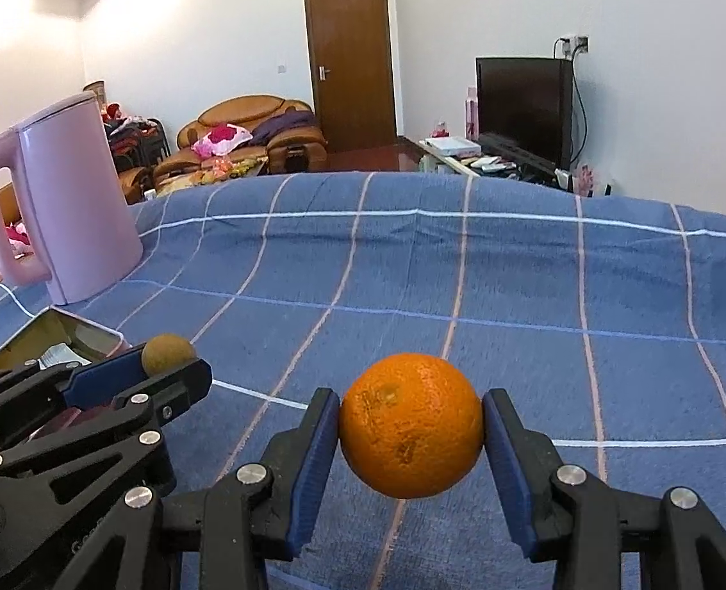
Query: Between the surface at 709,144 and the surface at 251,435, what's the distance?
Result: 1258 millimetres
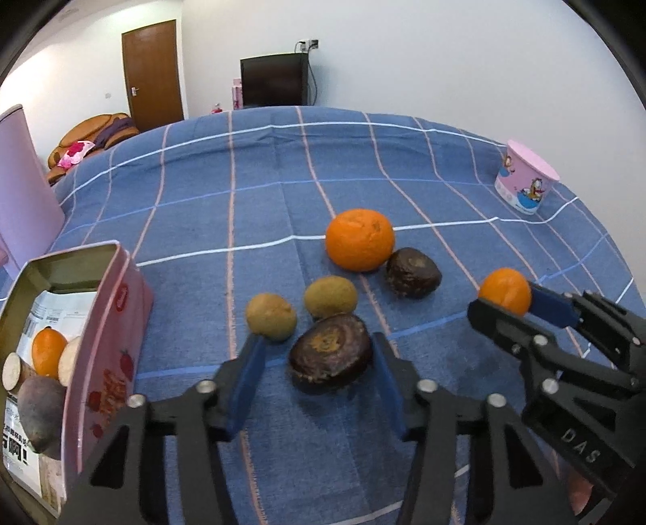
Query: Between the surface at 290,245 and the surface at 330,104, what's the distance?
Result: 1496 millimetres
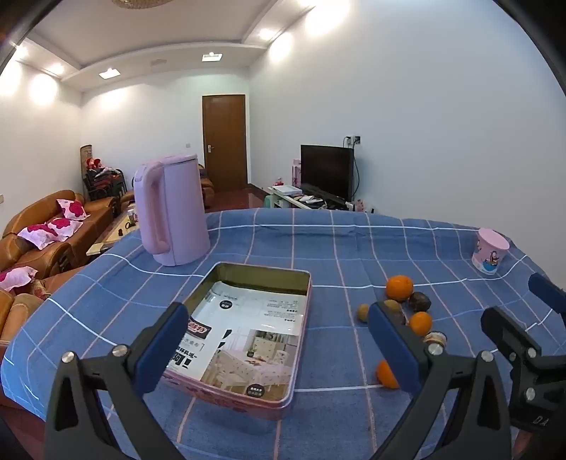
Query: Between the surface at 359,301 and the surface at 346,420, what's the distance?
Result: 192 millimetres
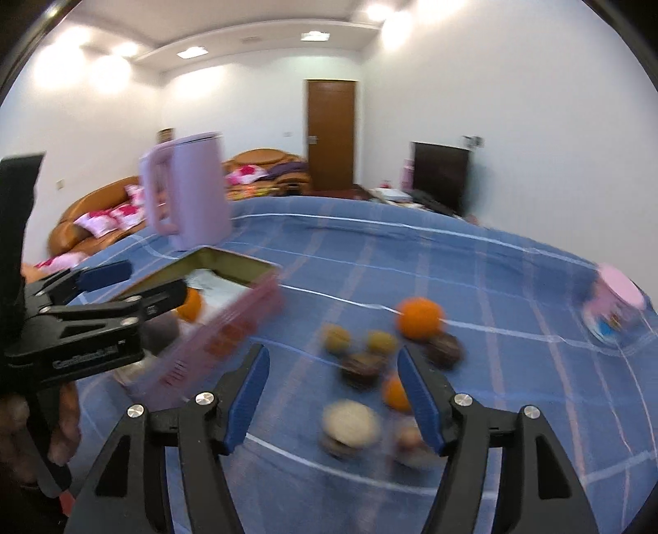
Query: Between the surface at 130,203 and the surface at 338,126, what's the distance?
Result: 3390 millimetres
